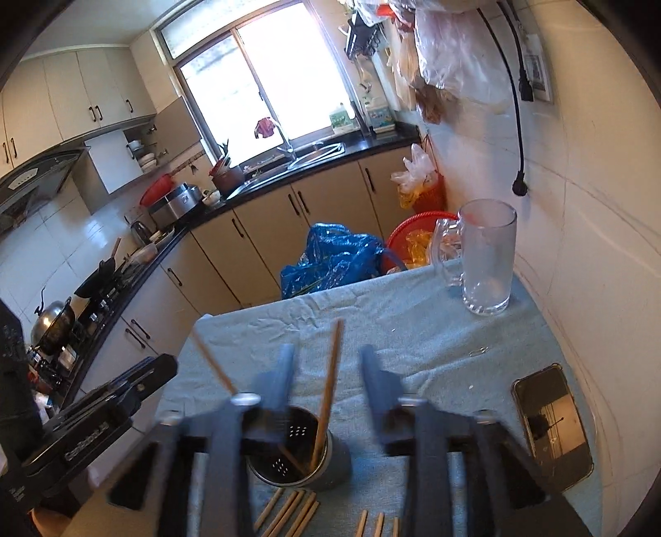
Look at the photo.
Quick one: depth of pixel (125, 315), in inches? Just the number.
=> 34.0
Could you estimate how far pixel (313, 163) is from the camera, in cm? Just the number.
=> 121.2
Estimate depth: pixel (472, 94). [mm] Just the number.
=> 306
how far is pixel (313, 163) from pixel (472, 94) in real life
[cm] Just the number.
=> 100.6
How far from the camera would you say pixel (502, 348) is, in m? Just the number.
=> 0.271
